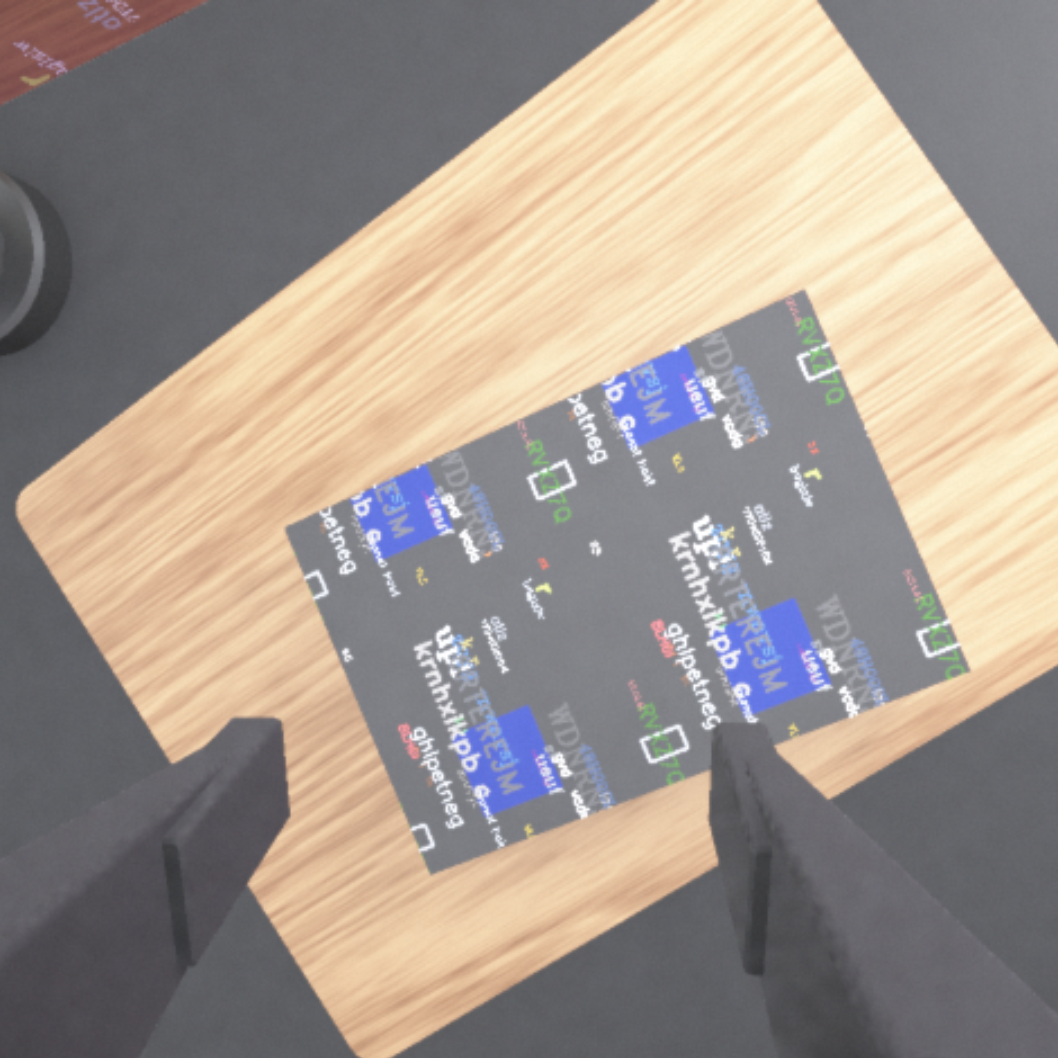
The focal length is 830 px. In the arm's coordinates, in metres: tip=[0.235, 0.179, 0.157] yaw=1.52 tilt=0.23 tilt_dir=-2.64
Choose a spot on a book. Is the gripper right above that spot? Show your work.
Book: at (626, 588)
Where the gripper would land: (622, 603)
Error right in the image ≈ 0.003 m
Error up in the image ≈ 0.006 m
Image right, in the arm's axes = (cos(yaw), sin(yaw)) = (cos(1.52), sin(1.52)) = (0.051, 0.999)
Image up, in the arm's axes = (-sin(yaw), cos(yaw)) = (-0.999, 0.051)
Move = error right × image right + error up × image up = 0.003 × (0.051, 0.999) + 0.006 × (-0.999, 0.051) = (-0.006, 0.003) m
New position = tip + move = (0.235, 0.179) + (-0.006, 0.003) = (0.229, 0.182) m
Length of the move = √((-0.006)² + 0.003²) = 0.007 m
Lined up (within 0.02 m)? 0.007 < 0.02, so yes
